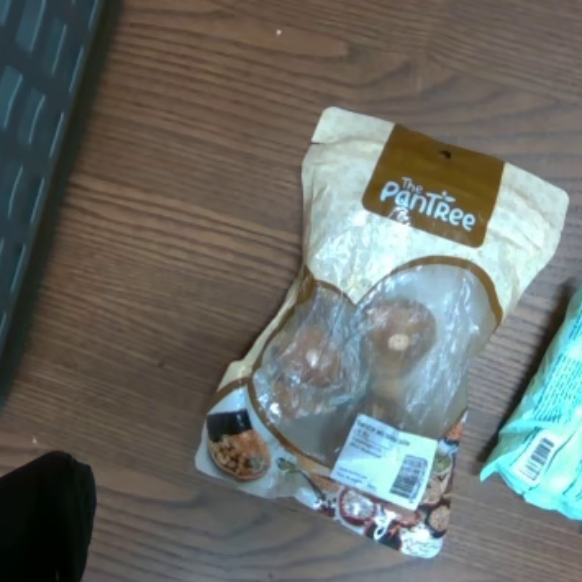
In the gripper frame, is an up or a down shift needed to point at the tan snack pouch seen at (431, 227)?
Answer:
down
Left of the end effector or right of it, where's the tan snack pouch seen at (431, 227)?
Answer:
right
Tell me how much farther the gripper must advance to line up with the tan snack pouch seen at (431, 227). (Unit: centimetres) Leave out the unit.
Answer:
20.3
